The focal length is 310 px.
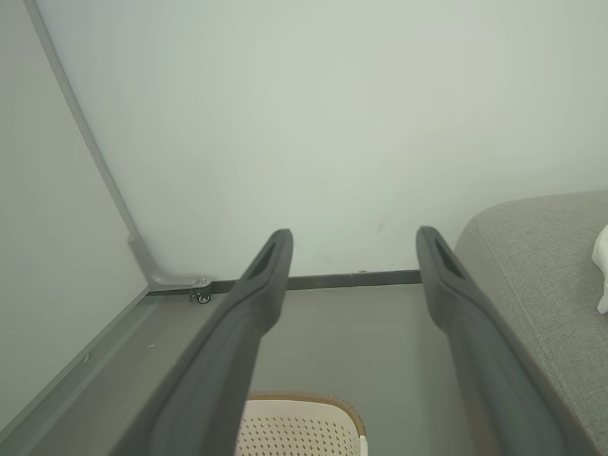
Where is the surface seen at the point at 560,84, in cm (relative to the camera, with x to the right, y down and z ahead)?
(53.1, -30.1, 58.8)

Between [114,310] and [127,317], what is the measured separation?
0.06m

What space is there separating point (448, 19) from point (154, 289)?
109.3cm

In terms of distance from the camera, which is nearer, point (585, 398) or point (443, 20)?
point (585, 398)

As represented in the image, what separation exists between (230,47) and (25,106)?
1.683ft

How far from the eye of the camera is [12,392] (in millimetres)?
658

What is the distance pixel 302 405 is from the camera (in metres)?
0.50

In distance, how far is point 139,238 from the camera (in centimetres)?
105.0

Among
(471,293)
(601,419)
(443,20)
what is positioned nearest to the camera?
(471,293)

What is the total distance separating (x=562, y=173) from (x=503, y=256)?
0.49m

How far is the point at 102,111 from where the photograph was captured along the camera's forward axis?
0.90 metres

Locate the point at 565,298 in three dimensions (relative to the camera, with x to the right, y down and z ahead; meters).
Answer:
(0.261, 0.070, 0.272)

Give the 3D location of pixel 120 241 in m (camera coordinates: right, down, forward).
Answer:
(-0.553, 0.043, 0.999)

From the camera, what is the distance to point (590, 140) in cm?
62.1

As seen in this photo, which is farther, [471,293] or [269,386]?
[269,386]

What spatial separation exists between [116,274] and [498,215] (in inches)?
39.72

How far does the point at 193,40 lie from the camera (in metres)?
0.75

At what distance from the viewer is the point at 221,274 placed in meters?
1.07

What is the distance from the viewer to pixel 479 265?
0.41m

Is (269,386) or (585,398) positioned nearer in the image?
(585,398)

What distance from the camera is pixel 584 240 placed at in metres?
0.32

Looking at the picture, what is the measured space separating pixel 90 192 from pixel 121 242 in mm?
166

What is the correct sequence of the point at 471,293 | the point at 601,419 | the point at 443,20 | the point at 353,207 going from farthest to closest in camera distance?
the point at 353,207 → the point at 443,20 → the point at 601,419 → the point at 471,293
